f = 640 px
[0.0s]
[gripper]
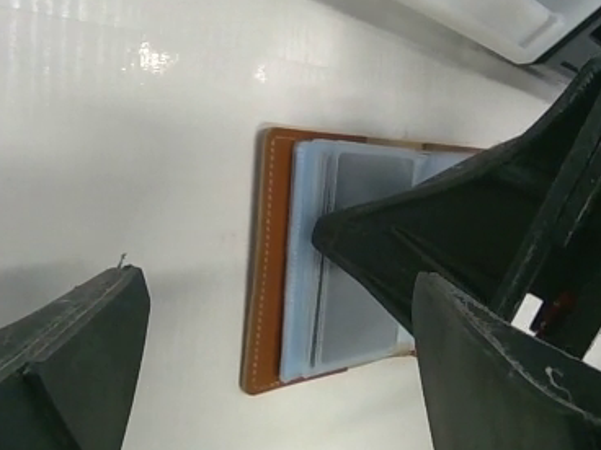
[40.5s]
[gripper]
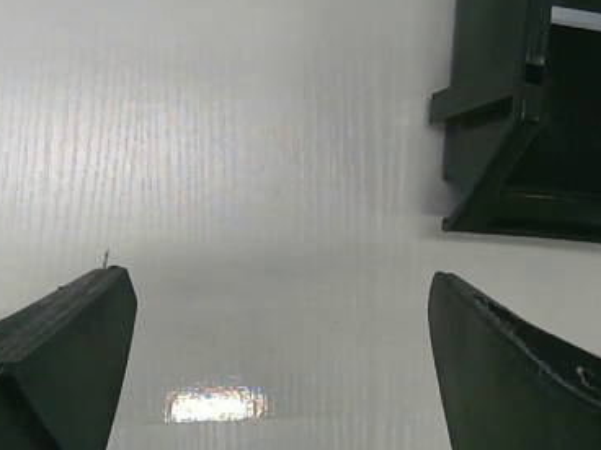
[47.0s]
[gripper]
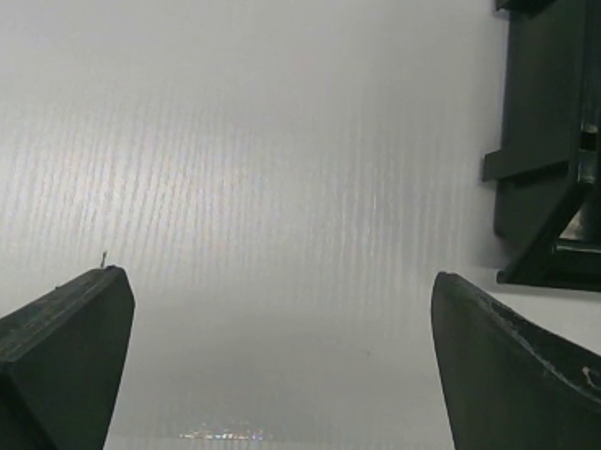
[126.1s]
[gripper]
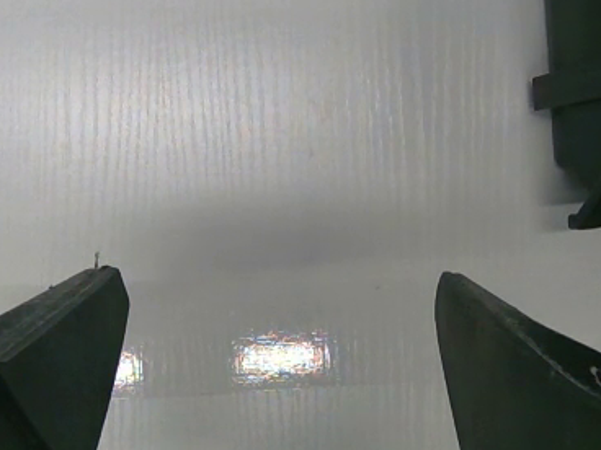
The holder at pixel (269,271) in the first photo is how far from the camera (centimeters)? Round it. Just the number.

25

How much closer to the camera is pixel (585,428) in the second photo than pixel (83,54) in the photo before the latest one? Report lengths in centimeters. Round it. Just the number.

22

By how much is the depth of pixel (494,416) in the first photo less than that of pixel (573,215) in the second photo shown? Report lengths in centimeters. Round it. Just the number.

18

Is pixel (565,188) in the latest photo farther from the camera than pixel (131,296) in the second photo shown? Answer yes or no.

yes

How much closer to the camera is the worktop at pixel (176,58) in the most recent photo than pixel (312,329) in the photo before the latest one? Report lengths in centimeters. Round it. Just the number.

4

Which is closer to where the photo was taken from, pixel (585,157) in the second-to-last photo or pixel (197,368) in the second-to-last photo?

pixel (585,157) in the second-to-last photo

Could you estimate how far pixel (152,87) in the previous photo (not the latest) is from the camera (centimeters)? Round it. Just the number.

29

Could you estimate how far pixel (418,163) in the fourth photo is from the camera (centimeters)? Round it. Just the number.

27

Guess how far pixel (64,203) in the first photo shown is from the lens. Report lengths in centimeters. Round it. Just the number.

19

